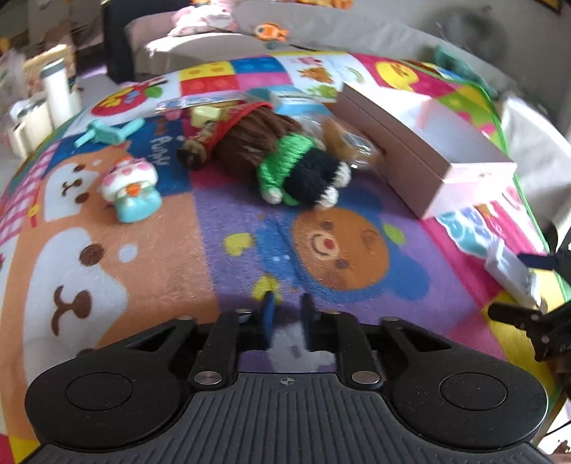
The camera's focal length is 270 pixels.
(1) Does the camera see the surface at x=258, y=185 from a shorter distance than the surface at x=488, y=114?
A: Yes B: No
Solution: A: Yes
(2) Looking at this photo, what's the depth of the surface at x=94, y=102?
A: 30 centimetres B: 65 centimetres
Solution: B: 65 centimetres
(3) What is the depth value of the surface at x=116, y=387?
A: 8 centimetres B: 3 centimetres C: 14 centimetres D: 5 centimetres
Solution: D: 5 centimetres
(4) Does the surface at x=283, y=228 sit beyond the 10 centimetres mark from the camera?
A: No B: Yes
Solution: B: Yes
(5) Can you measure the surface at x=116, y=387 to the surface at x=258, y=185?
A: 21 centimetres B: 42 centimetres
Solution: A: 21 centimetres
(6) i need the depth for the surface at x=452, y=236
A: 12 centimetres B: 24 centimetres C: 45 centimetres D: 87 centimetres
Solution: B: 24 centimetres
